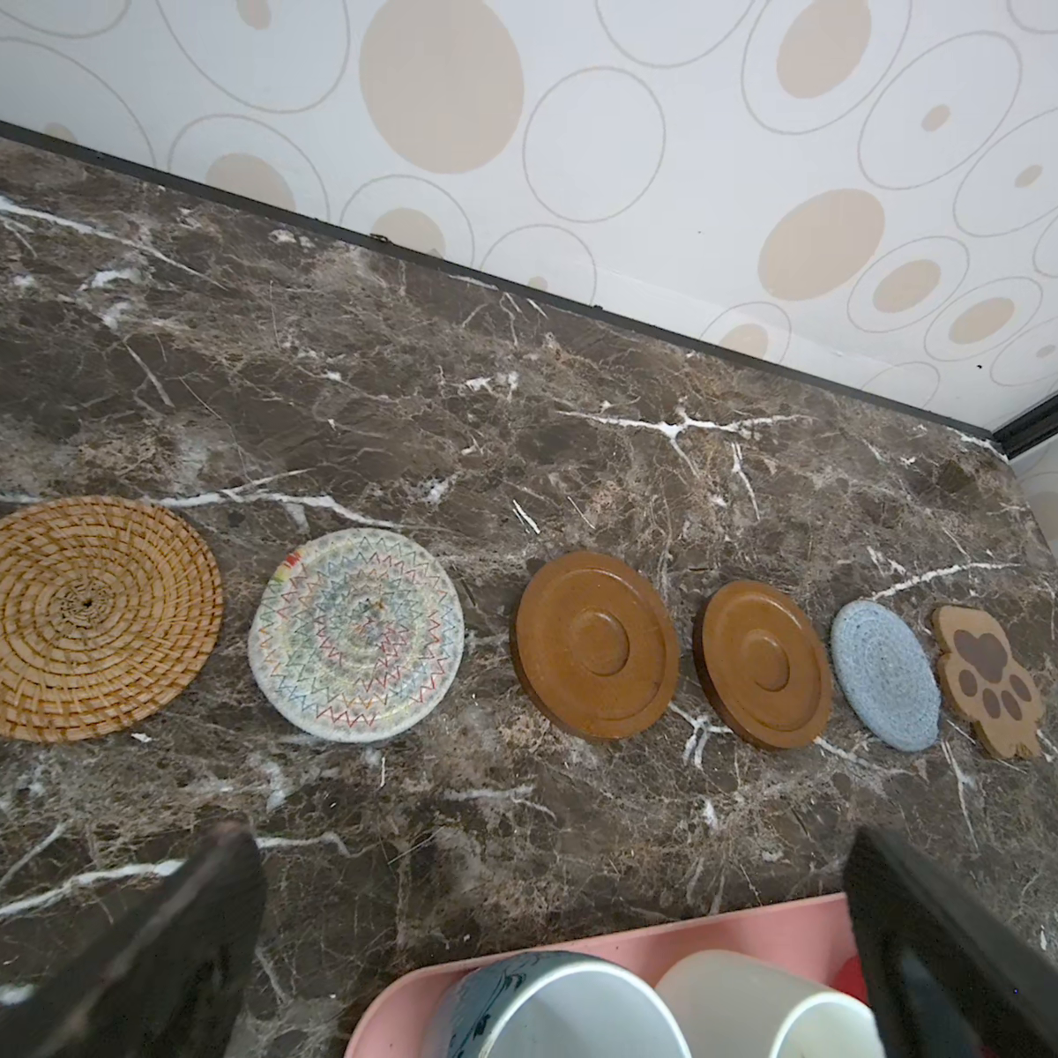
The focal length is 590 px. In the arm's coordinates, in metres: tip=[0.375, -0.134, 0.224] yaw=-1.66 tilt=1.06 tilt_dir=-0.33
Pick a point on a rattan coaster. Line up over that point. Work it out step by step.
Rattan coaster: pixel (73, 611)
Going straight down, the gripper lands at: (358, 902)
Error right in the image ~ -0.140 m
Error up in the image ~ 0.104 m
Image right, in the arm's axes = (cos(yaw), sin(yaw)) = (cos(-1.66), sin(-1.66)) = (-0.089, -0.996)
Image up, in the arm's axes = (-sin(yaw), cos(yaw)) = (0.996, -0.089)
Move = error right * image right + error up * image up = -0.140 * (-0.089, -0.996) + 0.104 * (0.996, -0.089) = (0.116, 0.130) m
Target = tip + move = (0.375, -0.134) + (0.116, 0.130) = (0.491, -0.004) m
Length of the move = sqrt(0.116**2 + 0.130**2) = 0.174 m
Already lined up (within 0.02 m)? 0.174 >= 0.02, so no
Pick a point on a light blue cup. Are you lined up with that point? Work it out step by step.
Light blue cup: pixel (578, 1004)
Going straight down, the gripper lands at: (358, 902)
Error right in the image ~ 0.070 m
Error up in the image ~ -0.032 m
Image right, in the arm's axes = (cos(yaw), sin(yaw)) = (cos(-1.66), sin(-1.66)) = (-0.089, -0.996)
Image up, in the arm's axes = (-sin(yaw), cos(yaw)) = (0.996, -0.089)
Move = error right * image right + error up * image up = 0.070 * (-0.089, -0.996) + (-0.032) * (0.996, -0.089) = (-0.038, -0.067) m
Target = tip + move = (0.375, -0.134) + (-0.038, -0.067) = (0.337, -0.201) m
Length of the move = sqrt((-0.038)**2 + (-0.067)**2) = 0.077 m
Lined up (within 0.02 m)? 0.077 >= 0.02, so no
